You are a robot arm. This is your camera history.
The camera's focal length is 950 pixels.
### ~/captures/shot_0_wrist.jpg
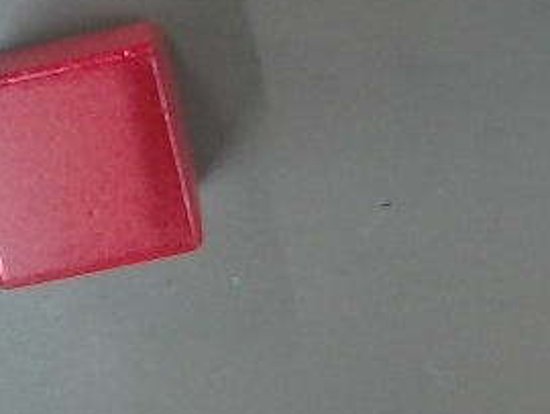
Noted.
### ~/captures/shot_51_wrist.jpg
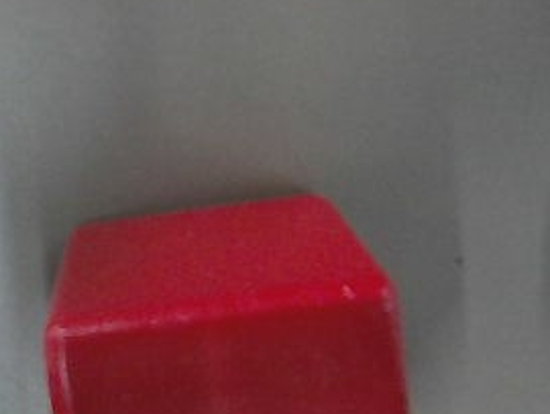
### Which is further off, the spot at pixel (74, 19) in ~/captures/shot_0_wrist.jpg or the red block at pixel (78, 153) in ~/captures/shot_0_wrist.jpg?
spot at pixel (74, 19) in ~/captures/shot_0_wrist.jpg

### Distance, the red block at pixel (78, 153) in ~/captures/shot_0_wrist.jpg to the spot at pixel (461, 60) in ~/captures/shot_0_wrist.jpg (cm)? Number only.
11.2

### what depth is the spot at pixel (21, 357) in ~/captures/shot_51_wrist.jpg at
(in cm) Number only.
17.8

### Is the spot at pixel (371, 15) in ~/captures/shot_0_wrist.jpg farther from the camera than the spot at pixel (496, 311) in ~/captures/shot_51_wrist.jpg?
Yes

